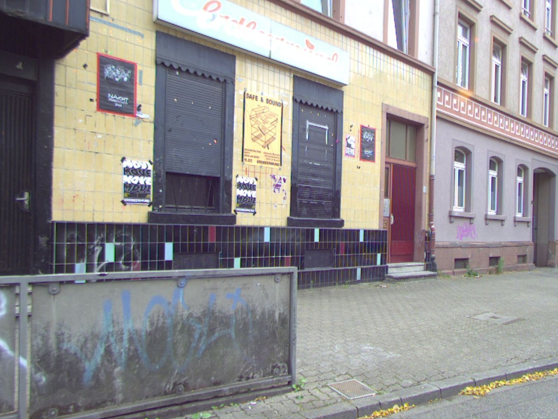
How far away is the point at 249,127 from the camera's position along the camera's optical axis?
26.4 feet

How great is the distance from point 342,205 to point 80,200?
518 centimetres

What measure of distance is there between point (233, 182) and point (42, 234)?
2957 mm

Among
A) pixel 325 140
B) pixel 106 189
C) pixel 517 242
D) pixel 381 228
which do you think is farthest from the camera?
pixel 517 242

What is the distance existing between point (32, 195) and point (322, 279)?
5126 millimetres

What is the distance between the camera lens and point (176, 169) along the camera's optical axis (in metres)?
7.13

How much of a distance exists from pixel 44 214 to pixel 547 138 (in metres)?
17.2

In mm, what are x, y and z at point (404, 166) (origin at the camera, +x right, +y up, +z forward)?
(3072, 996, 11352)

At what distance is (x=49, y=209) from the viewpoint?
594cm

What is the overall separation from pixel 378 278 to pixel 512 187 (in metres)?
7.67

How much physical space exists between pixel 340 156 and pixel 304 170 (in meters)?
1.02

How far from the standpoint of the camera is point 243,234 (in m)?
7.79

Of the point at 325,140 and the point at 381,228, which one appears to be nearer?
the point at 325,140

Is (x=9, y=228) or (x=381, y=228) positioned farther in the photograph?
(x=381, y=228)

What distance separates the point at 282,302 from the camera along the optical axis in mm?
7194

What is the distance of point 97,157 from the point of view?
20.9ft

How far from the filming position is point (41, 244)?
590 centimetres

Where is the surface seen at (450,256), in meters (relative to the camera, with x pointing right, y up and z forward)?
(4.61, -1.21, 12.34)

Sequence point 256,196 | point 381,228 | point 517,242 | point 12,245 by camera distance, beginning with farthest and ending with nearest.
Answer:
point 517,242 > point 381,228 > point 256,196 > point 12,245

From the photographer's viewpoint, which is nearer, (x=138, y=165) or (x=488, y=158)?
(x=138, y=165)

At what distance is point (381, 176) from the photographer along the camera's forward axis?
501 inches

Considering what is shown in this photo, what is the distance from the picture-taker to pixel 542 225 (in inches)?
729

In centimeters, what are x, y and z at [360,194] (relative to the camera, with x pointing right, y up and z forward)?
(176, 31, 997)
